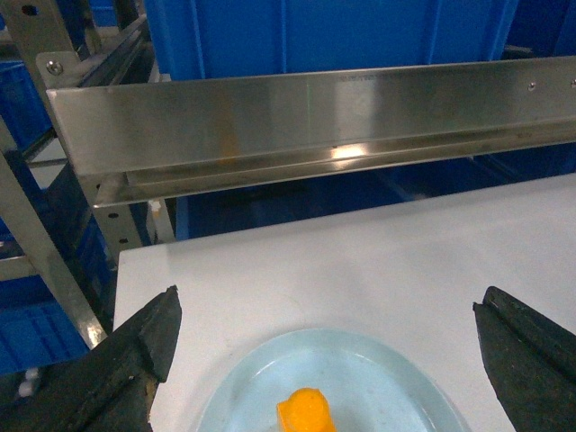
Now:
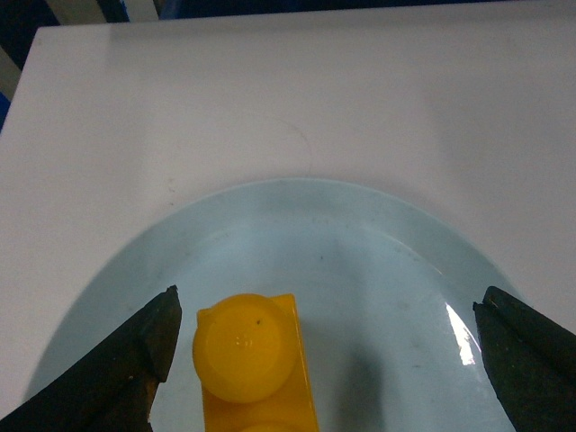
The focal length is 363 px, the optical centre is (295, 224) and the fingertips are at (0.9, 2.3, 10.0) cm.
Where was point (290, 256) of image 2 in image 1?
[305, 374]
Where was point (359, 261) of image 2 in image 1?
[343, 371]
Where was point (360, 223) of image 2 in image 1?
[339, 349]
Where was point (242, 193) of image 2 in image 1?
[275, 342]
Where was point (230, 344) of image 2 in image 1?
[303, 408]
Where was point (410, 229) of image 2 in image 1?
[366, 348]
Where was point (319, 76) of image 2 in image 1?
[298, 264]
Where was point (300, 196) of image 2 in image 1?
[305, 339]
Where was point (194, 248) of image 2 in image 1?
[252, 379]
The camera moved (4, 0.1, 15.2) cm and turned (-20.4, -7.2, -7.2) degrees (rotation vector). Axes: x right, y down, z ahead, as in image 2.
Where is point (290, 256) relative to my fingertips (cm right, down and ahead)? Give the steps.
In image 1: (305, 374)
Lens distortion: small
Corrected for the turn = (305, 374) rotated by (20.4, 7.2, 7.2) degrees = (339, 241)
Parallax in x = 339 − 290 = 49 px
Pixels from centre = 339 − 295 = 44 px
Depth = (focal length × move right − pixels from centre × move ahead) ÷ parallax = (363 × 4 − 44 × 15.2) ÷ 49 = (1452 − 668.8) ÷ 49 = 783.2 ÷ 49 = 16.0 cm
Right of the camera = (x − centre x) × depth ÷ focal length = (290 − 295) × 16.0 ÷ 363 = -0.2 cm
Down from the camera = (y − centre y) × depth ÷ focal length = (256 − 224) × 16.0 ÷ 363 = 1.4 cm
From the fingertips = (right, down, depth) − fingertips = (-0.2, 1.4, 16.0) − (0.9, 2.3, 10.0) = (-1.1, -0.9, 6.0) cm
Between the fingers? no
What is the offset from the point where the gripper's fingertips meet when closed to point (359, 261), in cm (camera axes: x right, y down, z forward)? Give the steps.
In image 1: (343, 371)
Lens distortion: small, but there's too little parallax to triangulate reliably
Estimated depth ≈ 16.1 cm
Right of the camera = (x − centre x) × depth ÷ focal length = (359 − 295) × 16.1 ÷ 363 = 2.8 cm
Down from the camera = (y − centre y) × depth ÷ focal length = (261 − 224) × 16.1 ÷ 363 = 1.6 cm
From the fingertips = (right, down, depth) − fingertips = (2.8, 1.6, 16.1) − (0.9, 2.3, 10.0) = (1.9, -0.7, 6.1) cm
Between the fingers? no
